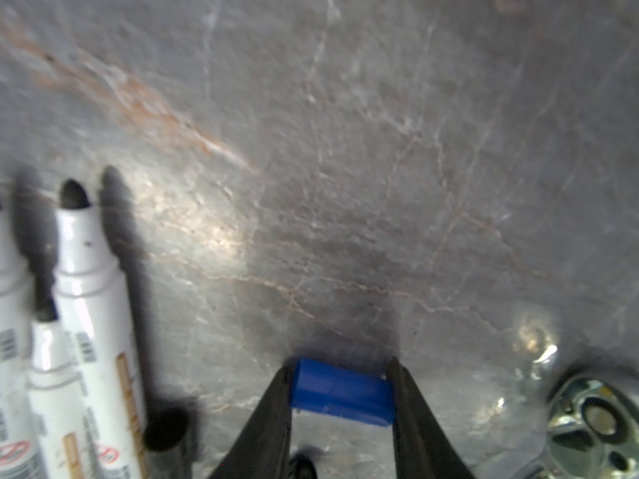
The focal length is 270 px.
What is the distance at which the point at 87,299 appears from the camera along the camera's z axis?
0.227 ft

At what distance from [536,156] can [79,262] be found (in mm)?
115

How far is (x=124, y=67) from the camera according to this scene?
2.32 inches

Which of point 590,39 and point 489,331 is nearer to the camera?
point 590,39

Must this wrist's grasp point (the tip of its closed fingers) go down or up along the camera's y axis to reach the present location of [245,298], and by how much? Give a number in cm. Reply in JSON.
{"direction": "up", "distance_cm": 3.1}

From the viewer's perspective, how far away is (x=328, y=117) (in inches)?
2.45

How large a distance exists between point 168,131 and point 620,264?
136mm

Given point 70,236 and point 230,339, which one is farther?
point 230,339

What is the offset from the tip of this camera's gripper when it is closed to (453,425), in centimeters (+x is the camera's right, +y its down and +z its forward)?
(5.0, 2.6, 1.6)

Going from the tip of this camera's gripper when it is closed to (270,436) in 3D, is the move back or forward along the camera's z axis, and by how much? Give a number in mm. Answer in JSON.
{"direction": "back", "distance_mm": 30}

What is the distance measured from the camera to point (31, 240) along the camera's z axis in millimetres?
76

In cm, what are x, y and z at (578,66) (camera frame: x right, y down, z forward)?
(6.0, -3.8, 5.7)

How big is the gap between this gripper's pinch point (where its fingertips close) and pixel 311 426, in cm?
2.9

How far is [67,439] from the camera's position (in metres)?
0.091

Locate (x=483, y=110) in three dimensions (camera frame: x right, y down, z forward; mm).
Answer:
(40, -29, 61)

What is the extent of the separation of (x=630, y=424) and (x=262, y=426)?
11.6 centimetres

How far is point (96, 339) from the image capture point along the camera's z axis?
0.074 meters

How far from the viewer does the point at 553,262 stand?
0.258 ft

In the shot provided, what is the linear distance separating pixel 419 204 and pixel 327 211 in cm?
2.5

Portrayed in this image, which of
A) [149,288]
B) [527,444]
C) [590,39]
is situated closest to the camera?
[590,39]

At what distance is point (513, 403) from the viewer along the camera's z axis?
0.107 m

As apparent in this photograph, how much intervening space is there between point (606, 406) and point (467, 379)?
0.144ft

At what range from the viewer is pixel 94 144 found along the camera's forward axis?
0.066 m

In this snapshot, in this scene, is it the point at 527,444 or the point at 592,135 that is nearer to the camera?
the point at 592,135

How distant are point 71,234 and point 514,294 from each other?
0.401ft

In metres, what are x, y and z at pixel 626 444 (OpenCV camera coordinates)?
(0.100, 0.062, 0.082)

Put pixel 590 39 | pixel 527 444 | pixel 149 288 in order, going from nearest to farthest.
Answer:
pixel 590 39 → pixel 149 288 → pixel 527 444
